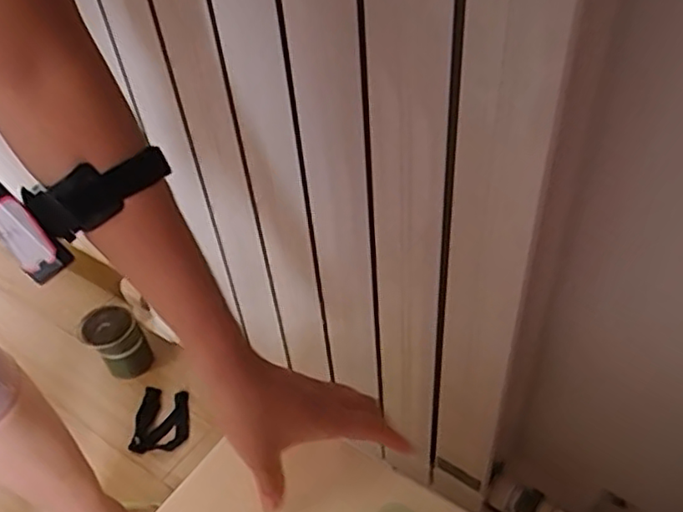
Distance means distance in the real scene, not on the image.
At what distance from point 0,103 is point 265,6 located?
19.5 centimetres

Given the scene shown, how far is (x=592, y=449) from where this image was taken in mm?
762

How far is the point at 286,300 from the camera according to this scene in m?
0.81

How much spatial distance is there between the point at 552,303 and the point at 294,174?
1.251 ft

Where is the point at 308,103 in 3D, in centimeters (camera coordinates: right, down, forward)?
(-2.5, -11.9, 50.2)

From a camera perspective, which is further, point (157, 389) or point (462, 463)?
point (157, 389)

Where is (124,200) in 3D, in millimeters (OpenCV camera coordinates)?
(-134, -34, 397)

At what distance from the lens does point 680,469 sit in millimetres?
724

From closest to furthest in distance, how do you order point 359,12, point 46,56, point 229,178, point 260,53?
point 46,56, point 359,12, point 260,53, point 229,178

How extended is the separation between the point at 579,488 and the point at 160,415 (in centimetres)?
67.0

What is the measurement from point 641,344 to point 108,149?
1.988ft

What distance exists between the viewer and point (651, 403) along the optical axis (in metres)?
0.72

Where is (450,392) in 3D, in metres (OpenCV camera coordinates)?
(0.111, 0.140, 0.627)

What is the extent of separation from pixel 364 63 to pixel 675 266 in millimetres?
419

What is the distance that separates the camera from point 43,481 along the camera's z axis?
0.73 meters

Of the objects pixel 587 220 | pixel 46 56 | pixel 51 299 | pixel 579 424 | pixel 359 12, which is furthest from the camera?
pixel 51 299

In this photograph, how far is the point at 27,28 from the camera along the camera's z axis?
349 mm

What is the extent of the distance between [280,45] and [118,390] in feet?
2.62

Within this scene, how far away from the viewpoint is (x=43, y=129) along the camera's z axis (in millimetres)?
380

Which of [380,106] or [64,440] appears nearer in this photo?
[380,106]

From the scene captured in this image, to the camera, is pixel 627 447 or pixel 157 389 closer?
pixel 627 447

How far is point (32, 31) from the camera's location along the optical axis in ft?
1.15

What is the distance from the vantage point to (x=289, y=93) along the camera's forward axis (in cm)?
50.7
